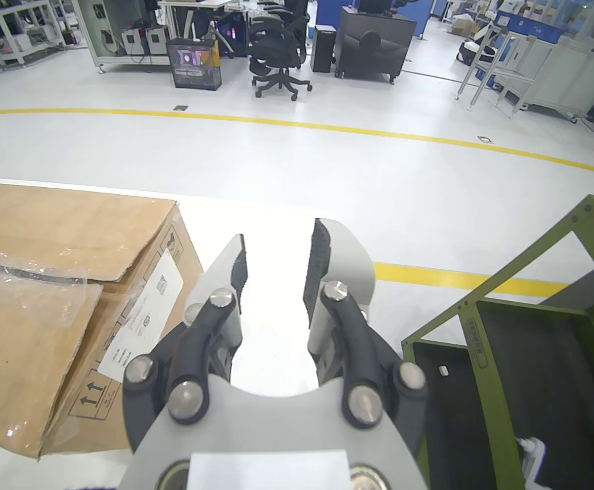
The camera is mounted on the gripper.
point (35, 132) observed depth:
1667 mm
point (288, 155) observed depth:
1717 mm
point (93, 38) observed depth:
2263 mm
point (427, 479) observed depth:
607 mm
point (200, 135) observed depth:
1798 mm
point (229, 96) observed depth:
2285 mm
